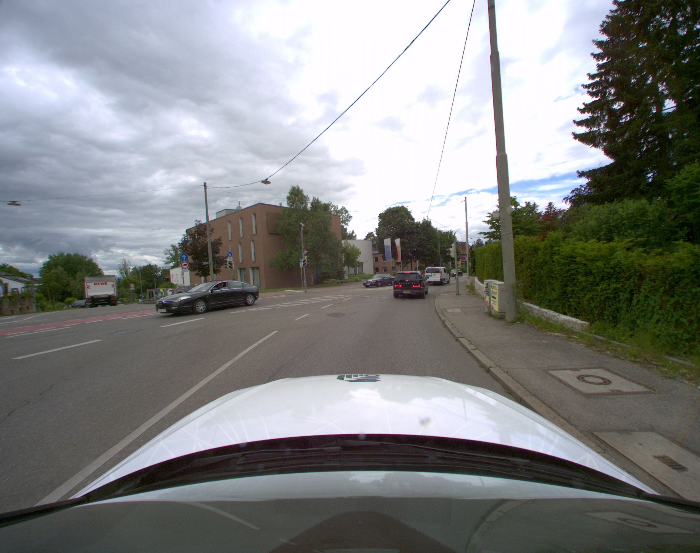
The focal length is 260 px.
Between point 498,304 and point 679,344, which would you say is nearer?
point 679,344

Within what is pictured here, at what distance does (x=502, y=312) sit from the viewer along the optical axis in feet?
25.4

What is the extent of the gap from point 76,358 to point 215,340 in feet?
8.10

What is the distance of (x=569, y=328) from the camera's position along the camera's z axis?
5799 millimetres

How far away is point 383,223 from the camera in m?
49.3

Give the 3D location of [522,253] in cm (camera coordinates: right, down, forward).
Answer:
(591, -73, 921)

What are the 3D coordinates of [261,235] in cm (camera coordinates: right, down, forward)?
(-1081, -449, 3034)

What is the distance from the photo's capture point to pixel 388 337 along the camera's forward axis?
6.49 metres

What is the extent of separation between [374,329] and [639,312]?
5.33m

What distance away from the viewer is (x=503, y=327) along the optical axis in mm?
6722

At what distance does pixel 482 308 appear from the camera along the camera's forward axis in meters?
9.78

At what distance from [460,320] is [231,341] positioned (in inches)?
255

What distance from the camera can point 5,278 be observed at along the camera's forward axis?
51.7 m

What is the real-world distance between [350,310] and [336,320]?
234 cm

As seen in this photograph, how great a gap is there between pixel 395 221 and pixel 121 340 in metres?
45.1

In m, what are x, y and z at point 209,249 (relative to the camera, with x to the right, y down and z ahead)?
(-15.45, -2.62, 27.79)

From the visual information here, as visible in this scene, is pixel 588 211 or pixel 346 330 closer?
pixel 346 330

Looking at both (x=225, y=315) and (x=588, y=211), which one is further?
(x=588, y=211)

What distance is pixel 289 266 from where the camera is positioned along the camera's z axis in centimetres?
3055

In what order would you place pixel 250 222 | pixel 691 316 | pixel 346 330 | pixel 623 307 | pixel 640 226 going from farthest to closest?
pixel 250 222 > pixel 640 226 > pixel 346 330 > pixel 623 307 > pixel 691 316

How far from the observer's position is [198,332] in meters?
7.47

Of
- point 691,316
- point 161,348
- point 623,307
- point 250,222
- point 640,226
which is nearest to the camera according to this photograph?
point 691,316

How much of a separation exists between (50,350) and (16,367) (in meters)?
1.49
